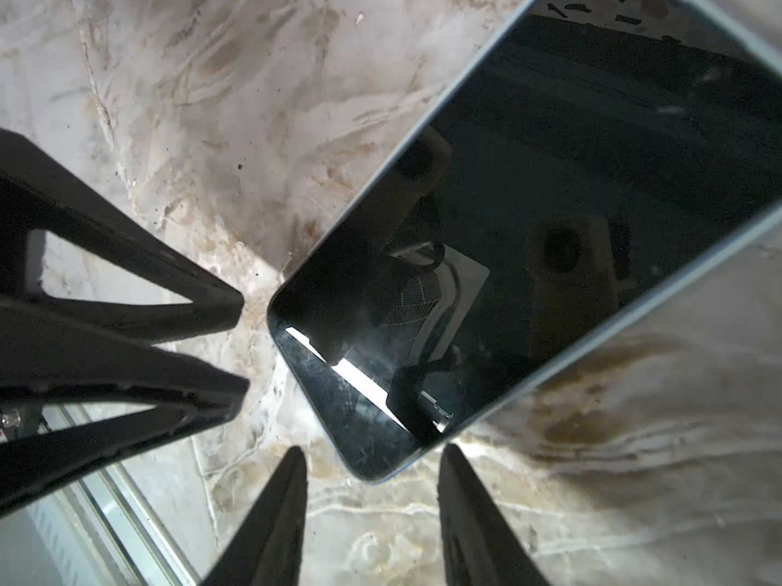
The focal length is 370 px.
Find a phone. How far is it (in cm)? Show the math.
Pixel: (627, 138)
Endpoints: (454, 84), (623, 327)
Apparent size = √((623 - 454)² + (327 - 84)²) = 296 px
True size ≈ 7.9 cm
Distance = focal length × true size / apparent size = 370 × 7.9 / 296 = 9.9 cm
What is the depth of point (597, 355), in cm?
10.3
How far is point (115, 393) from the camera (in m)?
0.082
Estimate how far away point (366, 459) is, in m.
0.129
